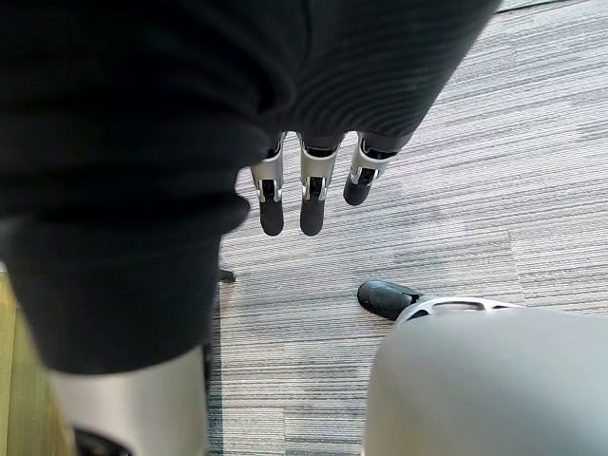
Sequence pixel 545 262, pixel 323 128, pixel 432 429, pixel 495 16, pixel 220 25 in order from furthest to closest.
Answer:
pixel 495 16 > pixel 545 262 > pixel 432 429 > pixel 323 128 > pixel 220 25

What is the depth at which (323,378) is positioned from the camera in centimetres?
55.6

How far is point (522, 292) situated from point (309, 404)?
429 mm

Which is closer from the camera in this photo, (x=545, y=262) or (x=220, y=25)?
(x=220, y=25)

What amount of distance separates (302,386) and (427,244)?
36.6cm

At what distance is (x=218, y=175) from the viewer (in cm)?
5.2

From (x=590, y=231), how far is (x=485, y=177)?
7.05 inches

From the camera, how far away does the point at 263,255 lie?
64.2cm

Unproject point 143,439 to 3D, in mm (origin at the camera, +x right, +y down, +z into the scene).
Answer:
(-29, 38, 54)

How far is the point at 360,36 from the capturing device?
0.05 metres

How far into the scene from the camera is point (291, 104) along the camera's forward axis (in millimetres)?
60

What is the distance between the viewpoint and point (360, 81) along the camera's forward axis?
0.06 metres

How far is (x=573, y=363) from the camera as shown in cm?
10.5

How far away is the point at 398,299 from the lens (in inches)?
20.07

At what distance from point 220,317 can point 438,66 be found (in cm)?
65.5

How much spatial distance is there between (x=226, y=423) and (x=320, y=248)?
41.5 cm

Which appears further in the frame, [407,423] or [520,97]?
[520,97]

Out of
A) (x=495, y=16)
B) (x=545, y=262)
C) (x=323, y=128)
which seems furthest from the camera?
(x=495, y=16)

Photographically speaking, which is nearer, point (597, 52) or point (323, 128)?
point (323, 128)

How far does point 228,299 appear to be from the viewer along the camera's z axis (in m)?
0.65

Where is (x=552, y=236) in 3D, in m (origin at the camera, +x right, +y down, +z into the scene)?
(0.430, -0.005, 0.476)

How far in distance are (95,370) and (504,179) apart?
63.4 cm

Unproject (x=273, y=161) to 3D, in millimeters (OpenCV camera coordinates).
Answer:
(-10, -34, 124)
